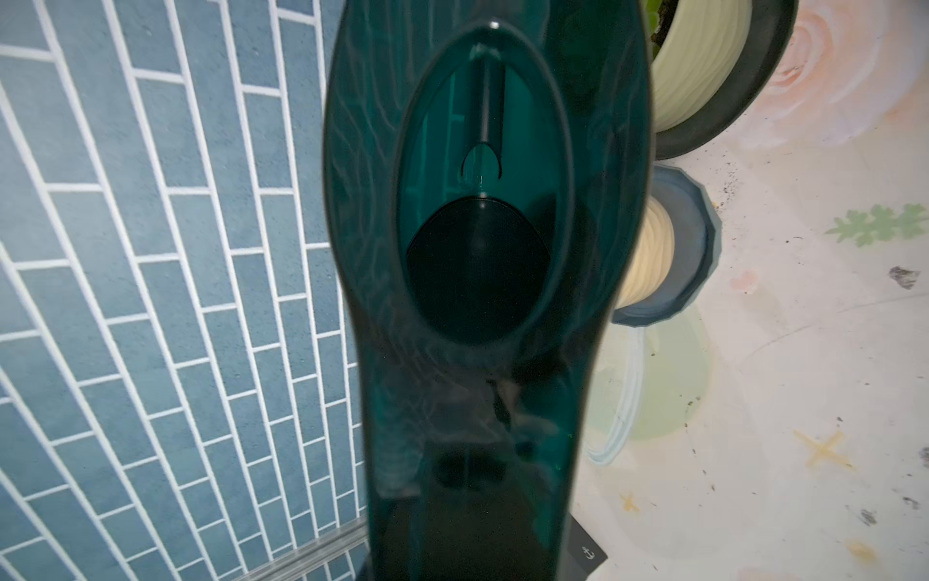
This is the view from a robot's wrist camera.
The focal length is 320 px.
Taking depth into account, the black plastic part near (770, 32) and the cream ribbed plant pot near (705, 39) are 0.06m apart.
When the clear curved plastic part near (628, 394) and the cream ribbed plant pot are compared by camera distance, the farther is the clear curved plastic part.
